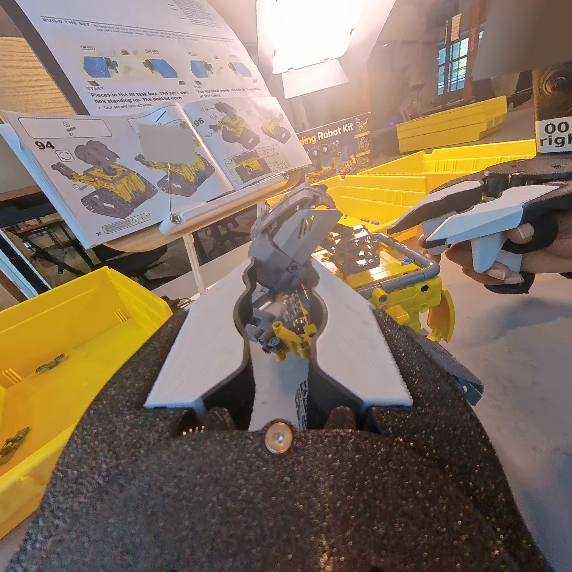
depth of the spot at column 478, row 352
[centimetres] Number only.
22.2

Not the pixel distance, the real one: how far is the spot at column 436, row 92 from the kit box seen at column 337, row 148? [centimetres] Number only.
468.1

How far away does the kit box seen at column 337, row 148 sit from the point where this was shot? [centimetres] Number only.
66.4

Which is nearer to us in this shot, the spot at column 369, row 6 or the spot at column 452, row 410?
spot at column 452, row 410

Determine whether the spot at column 436, row 92 is located at a distance greater than 600 cm from the camera. Answer yes or no.
no

